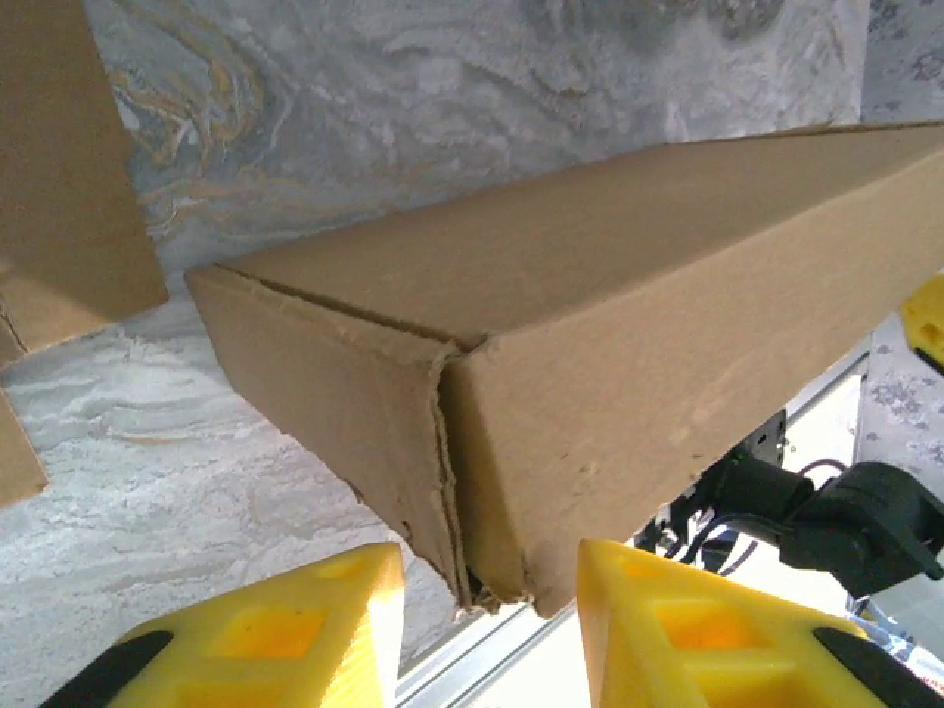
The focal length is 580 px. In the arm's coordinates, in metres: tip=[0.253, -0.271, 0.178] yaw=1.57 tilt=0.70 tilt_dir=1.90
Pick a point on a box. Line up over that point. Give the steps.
Box: pixel (519, 362)
Spot straight below the gripper: (449, 543)
Offset right in the picture: about 0.006 m
Offset up in the picture: about 0.034 m
Picture right, in the arm's axes = (cos(yaw), sin(yaw)) = (cos(1.57), sin(1.57)) = (0.001, 1.000)
Picture up, in the arm's axes = (-sin(yaw), cos(yaw)) = (-1.000, 0.001)
Move = offset right * picture right + offset up * picture up = 0.006 * (0.001, 1.000) + 0.034 * (-1.000, 0.001) = (-0.034, 0.006) m
Target = tip + move = (0.253, -0.271) + (-0.034, 0.006) = (0.219, -0.265) m
Length of the move = sqrt((-0.034)^2 + 0.006^2) = 0.035 m
Already lined up (within 0.02 m)? 0.035 >= 0.02, so no
